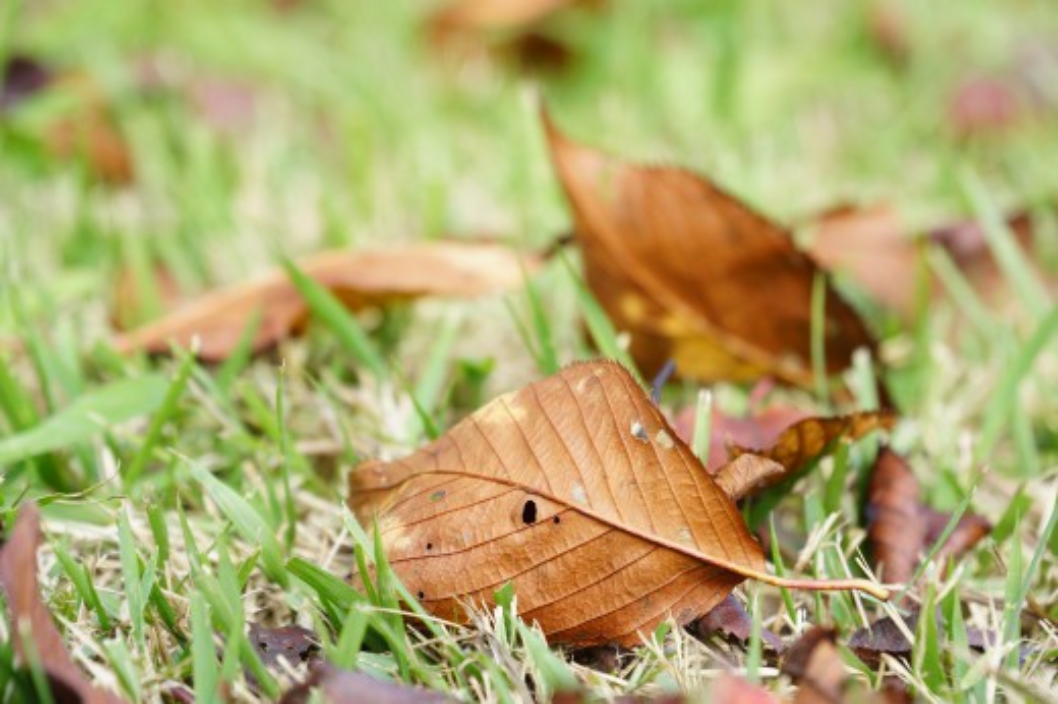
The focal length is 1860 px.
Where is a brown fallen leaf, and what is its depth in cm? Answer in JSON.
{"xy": [564, 513], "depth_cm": 30.5}
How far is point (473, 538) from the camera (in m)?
0.308
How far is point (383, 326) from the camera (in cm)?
42.7
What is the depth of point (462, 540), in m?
0.308
